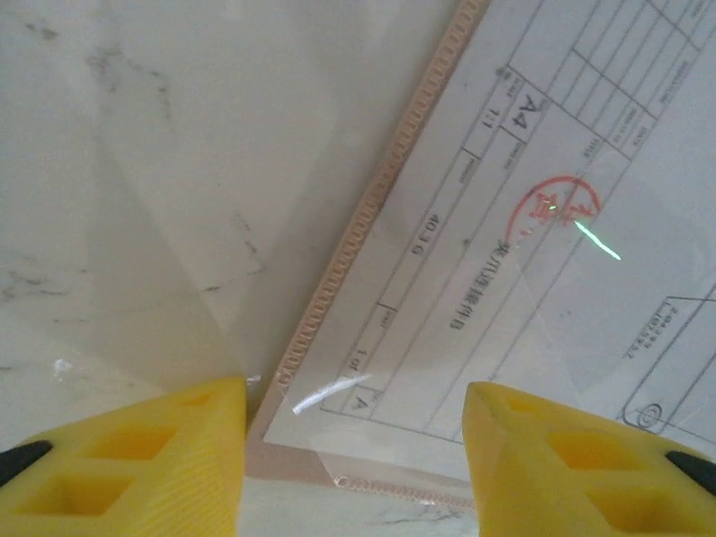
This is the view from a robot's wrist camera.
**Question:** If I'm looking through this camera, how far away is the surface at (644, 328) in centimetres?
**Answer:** About 11.6 cm from the camera.

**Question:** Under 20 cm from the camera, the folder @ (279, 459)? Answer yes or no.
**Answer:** yes

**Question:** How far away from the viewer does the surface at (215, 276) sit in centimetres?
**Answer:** About 8.2 cm.

